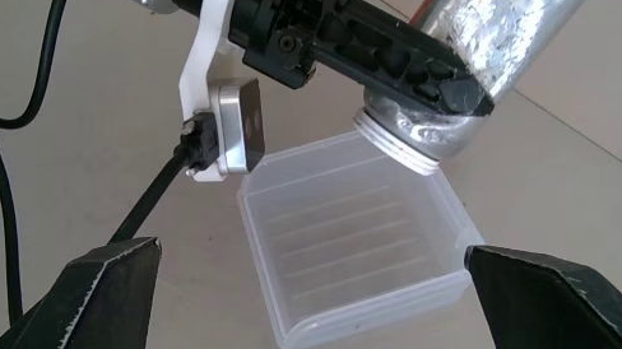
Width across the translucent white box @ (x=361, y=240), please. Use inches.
roughly 5.0 inches
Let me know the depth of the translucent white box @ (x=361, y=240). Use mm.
roughly 299 millimeters
